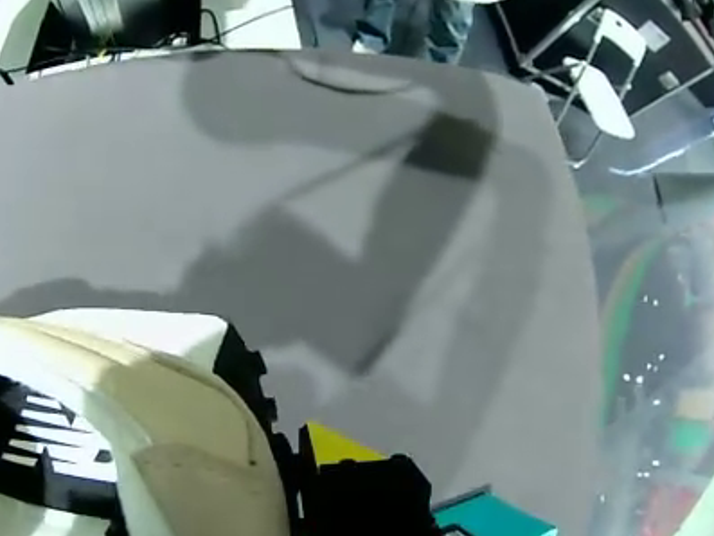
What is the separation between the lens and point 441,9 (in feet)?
3.28

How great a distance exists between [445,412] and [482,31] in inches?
82.17

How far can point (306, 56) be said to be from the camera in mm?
452

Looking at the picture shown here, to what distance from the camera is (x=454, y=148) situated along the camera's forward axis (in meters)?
0.50

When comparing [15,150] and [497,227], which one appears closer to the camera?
[15,150]

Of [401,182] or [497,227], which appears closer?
[401,182]

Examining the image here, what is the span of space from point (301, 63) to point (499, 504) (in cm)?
62.2

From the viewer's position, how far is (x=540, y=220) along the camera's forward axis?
53.8cm

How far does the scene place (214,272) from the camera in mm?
371

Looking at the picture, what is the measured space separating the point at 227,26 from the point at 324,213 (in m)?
0.56

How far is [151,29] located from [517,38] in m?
1.81

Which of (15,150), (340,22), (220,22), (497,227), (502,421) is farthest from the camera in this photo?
(340,22)

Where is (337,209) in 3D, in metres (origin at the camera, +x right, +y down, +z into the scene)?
(-0.022, -0.066, 0.427)

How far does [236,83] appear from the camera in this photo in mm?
414

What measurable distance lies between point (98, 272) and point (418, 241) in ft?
1.19

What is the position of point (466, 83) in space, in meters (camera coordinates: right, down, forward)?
(0.183, -0.289, 0.537)

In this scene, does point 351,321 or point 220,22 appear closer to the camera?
point 351,321

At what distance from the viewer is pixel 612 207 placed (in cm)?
190.1

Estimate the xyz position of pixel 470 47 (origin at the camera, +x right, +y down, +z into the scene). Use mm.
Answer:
(630, -1126, 1675)

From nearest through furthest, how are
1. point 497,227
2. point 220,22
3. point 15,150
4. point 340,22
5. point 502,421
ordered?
point 15,150
point 502,421
point 497,227
point 220,22
point 340,22

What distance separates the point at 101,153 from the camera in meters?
0.35

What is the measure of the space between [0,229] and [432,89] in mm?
599

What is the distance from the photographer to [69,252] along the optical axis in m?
0.32
